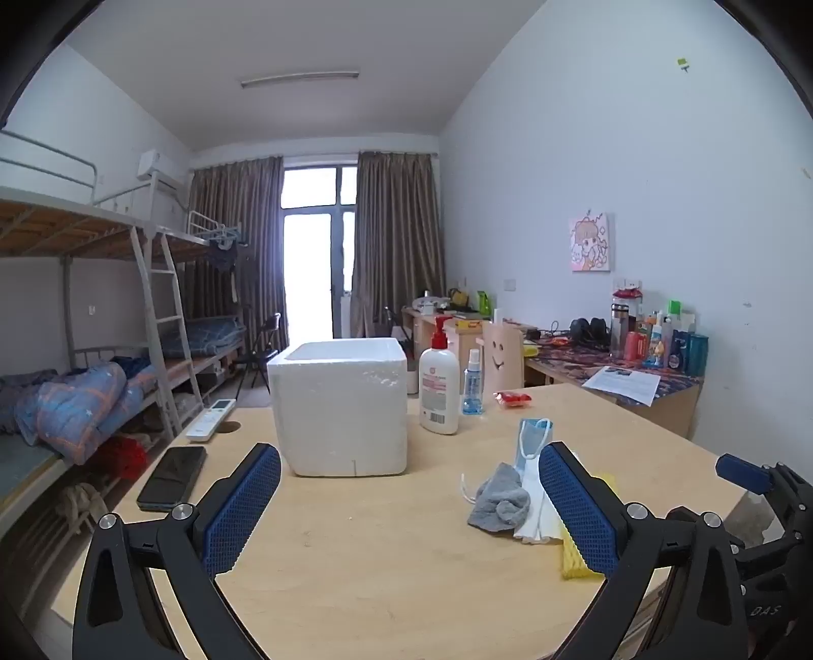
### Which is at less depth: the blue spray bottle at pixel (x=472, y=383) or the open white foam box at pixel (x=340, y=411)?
The open white foam box

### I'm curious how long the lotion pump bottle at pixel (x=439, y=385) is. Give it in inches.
7.8 inches

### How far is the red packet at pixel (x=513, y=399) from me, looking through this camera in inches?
24.7 inches

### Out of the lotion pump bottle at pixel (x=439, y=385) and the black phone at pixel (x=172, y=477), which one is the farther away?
The lotion pump bottle

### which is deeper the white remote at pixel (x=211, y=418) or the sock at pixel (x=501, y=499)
The white remote

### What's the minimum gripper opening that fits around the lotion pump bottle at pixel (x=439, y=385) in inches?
2.7 inches

